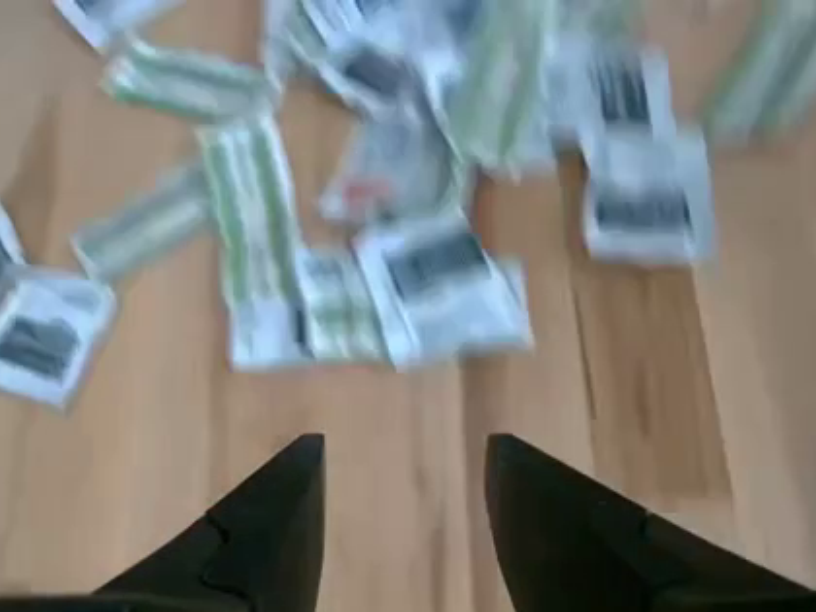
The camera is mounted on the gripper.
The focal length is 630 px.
The vertical direction in the image that takes the gripper toward the green-and-white strip packet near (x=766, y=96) is up.
In the image, the sideways direction toward the green-and-white strip packet for the gripper is right.
